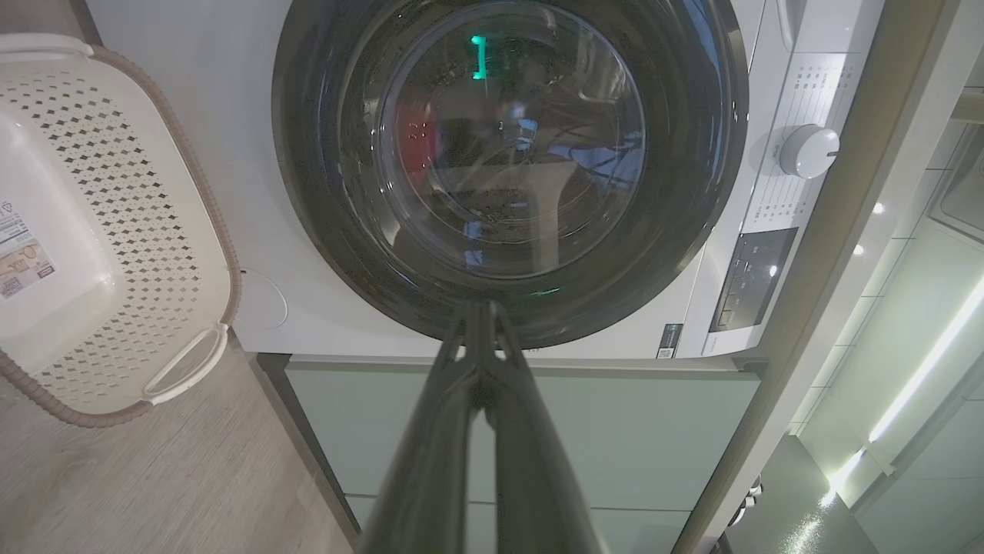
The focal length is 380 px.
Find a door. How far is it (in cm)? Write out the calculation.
Location: (691, 155)
Endpoints: (282, 175), (736, 175)
Size in the image = 736 - 282 = 454 px
Real size ≈ 48.5 cm
Depth = focal length * real size / size in the image = 380 * 48.5 / 454 = 40.6 cm
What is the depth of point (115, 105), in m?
0.343
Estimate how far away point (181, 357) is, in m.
0.392
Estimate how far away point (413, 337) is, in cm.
56.0
